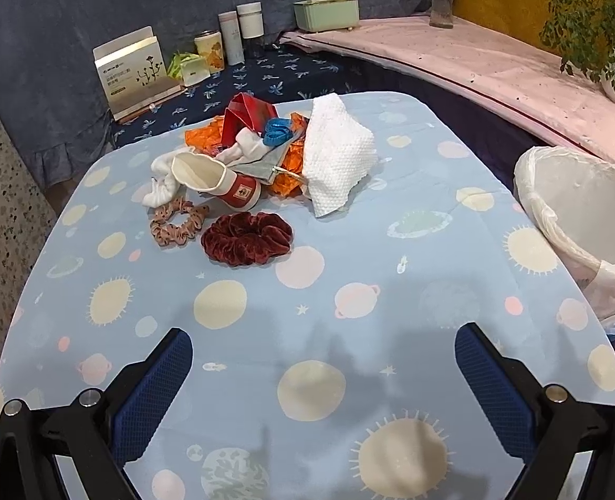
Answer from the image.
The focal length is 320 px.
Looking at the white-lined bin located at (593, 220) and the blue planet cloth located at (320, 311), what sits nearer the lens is the blue planet cloth.
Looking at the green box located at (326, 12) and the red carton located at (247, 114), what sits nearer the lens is the red carton.
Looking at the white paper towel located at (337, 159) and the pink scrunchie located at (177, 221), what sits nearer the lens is the white paper towel.
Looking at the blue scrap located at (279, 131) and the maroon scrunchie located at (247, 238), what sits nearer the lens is the maroon scrunchie.
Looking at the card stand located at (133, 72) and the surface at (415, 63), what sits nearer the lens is the surface at (415, 63).
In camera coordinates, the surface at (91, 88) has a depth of 0.724 m.
